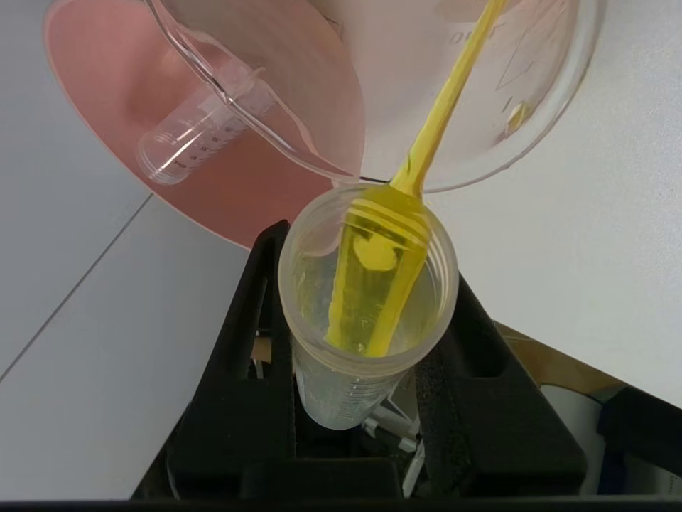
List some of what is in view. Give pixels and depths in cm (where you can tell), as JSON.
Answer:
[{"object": "beaker", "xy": [563, 92]}, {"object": "pink bowl", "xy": [99, 77], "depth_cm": 21.1}, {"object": "empty clear tube", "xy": [197, 134]}, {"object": "thin yellow stream", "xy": [440, 107]}]

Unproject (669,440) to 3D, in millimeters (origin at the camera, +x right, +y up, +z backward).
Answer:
(1485, -836, -2179)

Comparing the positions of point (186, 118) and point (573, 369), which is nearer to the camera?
point (186, 118)

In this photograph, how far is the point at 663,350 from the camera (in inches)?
11.67

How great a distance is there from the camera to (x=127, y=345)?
464 millimetres

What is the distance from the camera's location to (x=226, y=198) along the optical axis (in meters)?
0.265

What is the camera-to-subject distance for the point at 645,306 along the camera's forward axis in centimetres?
27.1

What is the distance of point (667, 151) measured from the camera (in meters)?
0.187

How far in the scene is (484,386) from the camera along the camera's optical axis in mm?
77

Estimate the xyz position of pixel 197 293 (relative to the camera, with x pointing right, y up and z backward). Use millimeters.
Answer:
(-183, -47, -573)

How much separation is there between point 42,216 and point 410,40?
0.265 meters

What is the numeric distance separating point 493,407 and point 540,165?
0.177 meters

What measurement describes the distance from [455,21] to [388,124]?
71 millimetres

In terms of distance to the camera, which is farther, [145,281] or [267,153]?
[145,281]

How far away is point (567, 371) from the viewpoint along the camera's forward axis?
2345mm

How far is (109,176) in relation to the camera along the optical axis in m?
0.345

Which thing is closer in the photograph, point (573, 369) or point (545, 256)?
point (545, 256)

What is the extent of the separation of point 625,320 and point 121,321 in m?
0.418
